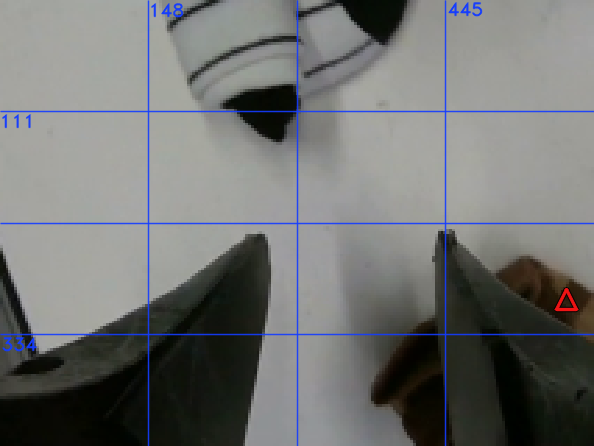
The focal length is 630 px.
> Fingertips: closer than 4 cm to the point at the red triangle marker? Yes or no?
no
